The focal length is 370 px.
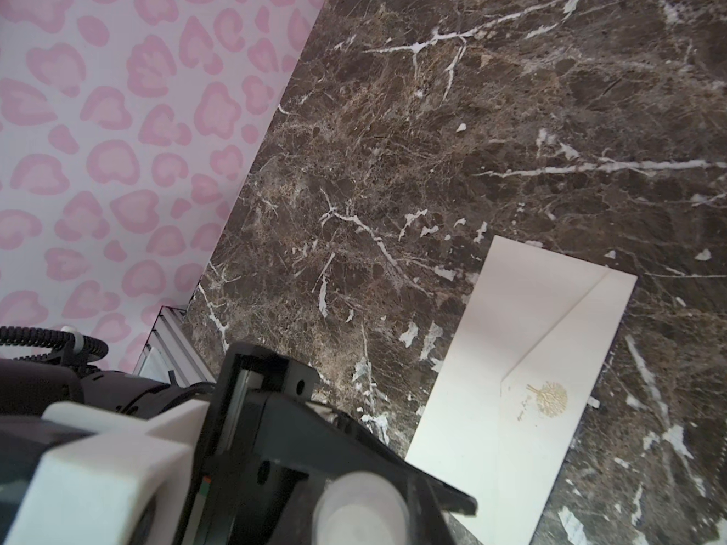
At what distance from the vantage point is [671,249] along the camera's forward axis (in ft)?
0.867

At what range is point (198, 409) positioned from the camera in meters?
0.140

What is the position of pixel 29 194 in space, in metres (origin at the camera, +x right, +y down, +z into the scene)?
(-0.477, -0.105, 0.514)

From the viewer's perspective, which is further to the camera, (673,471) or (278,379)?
(673,471)

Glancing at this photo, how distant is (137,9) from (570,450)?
72.3cm

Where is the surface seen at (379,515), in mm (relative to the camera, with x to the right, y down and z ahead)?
(4, 53, 88)

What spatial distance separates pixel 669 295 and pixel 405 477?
24.1 cm

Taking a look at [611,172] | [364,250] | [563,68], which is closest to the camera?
[611,172]

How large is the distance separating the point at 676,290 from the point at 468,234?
0.158 metres

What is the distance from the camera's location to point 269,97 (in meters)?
0.696

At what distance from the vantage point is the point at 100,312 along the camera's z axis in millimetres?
631

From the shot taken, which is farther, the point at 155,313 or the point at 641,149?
the point at 155,313

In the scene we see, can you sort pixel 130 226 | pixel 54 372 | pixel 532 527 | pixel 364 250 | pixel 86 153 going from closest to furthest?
1. pixel 54 372
2. pixel 532 527
3. pixel 364 250
4. pixel 86 153
5. pixel 130 226

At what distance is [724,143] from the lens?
0.850 ft

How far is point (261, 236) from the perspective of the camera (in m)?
0.563

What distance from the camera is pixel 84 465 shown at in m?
0.071

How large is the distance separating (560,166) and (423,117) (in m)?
0.168

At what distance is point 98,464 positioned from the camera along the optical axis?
0.071 meters

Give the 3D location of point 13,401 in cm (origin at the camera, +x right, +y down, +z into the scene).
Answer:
(-13.4, 4.6, 14.0)

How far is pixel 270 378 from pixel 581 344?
0.776ft

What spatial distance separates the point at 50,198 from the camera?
0.530 metres

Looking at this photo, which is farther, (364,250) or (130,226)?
(130,226)

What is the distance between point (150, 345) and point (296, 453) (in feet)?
2.220
